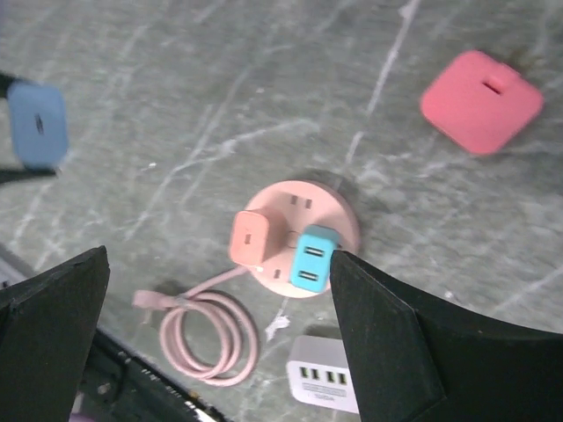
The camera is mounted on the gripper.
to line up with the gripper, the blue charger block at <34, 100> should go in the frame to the right.
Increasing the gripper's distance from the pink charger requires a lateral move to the left.
